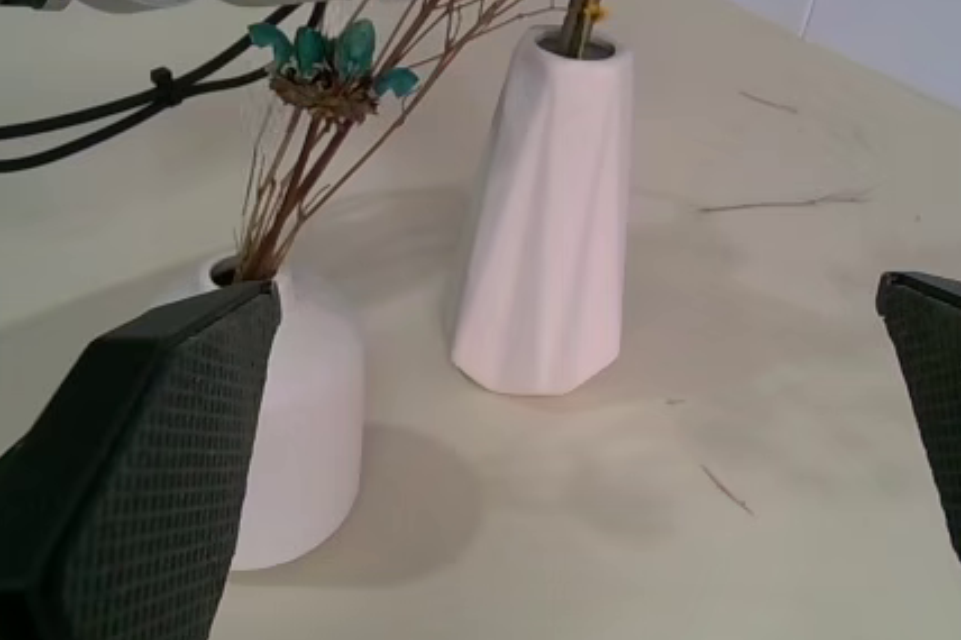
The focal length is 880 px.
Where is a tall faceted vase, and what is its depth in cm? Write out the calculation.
Position in the image: (546, 218)
Edge pixels: (532, 393), (553, 27)
Size in pixels = √((553 − 532)² + (393 − 27)²) = 367 px
Real size ≈ 14.8 cm
Distance = focal length × real size ÷ size in pixels = 880 × 14.8 ÷ 367 = 35.5 cm
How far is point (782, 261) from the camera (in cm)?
48.5
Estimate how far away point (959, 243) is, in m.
0.533
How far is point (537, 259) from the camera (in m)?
0.340
